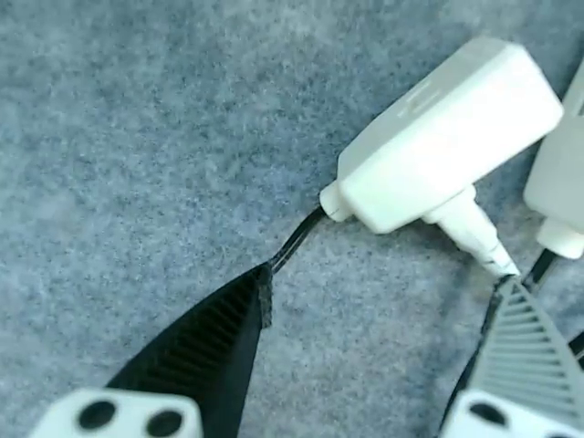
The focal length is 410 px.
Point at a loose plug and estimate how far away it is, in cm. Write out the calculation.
Pixel: (447, 128)
Opposite edges: (424, 220), (486, 37)
Size in pixels = √((486 − 424)² + (220 − 37)²) = 193 px
Actual size ≈ 4.4 cm
Distance from the camera = focal length × actual size ÷ size in pixels = 410 × 4.4 ÷ 193 = 9.3 cm
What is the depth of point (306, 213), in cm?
12.6
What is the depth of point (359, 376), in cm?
14.4
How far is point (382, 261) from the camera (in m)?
0.130
